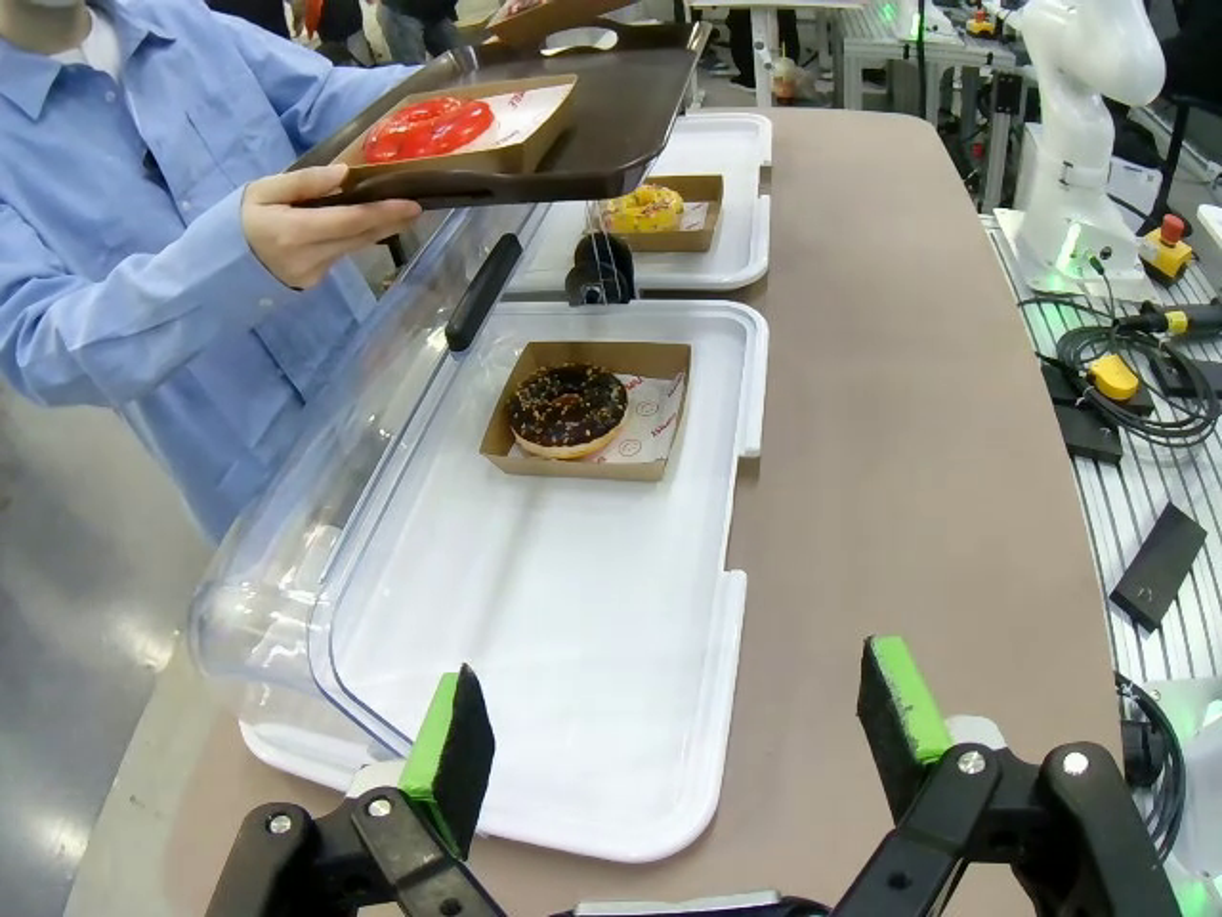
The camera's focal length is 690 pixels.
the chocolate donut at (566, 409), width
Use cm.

9.0

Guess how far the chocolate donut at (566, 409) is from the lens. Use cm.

52.4

